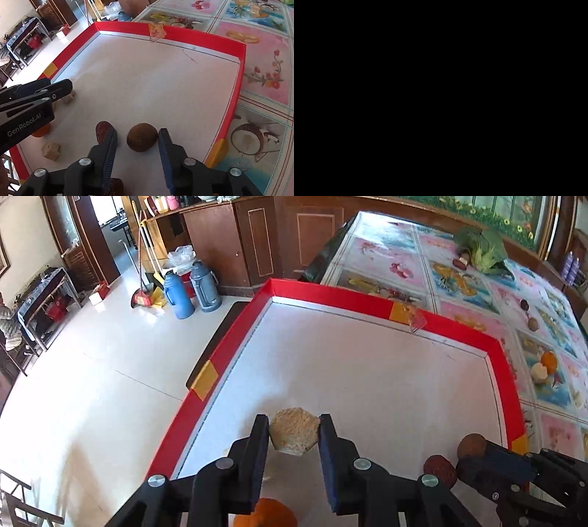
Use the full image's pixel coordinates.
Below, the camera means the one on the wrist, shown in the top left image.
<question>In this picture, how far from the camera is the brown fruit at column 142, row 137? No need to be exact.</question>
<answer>12 cm.</answer>
